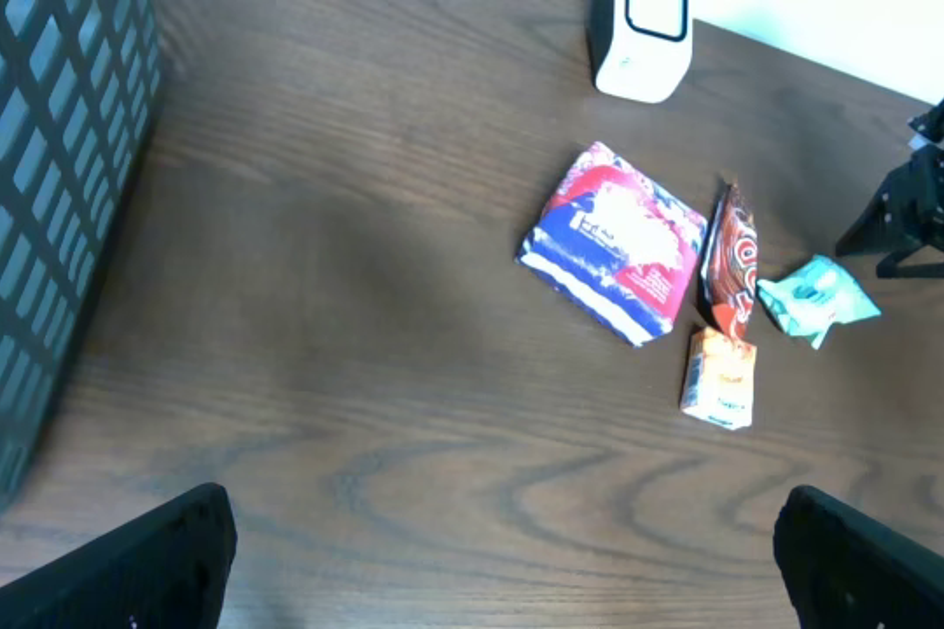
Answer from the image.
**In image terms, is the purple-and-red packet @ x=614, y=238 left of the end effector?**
no

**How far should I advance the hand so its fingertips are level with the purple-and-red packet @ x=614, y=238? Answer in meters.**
0.360 m or so.

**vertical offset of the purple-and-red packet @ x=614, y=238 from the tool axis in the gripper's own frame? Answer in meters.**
It's 0.071 m down in the gripper's frame.

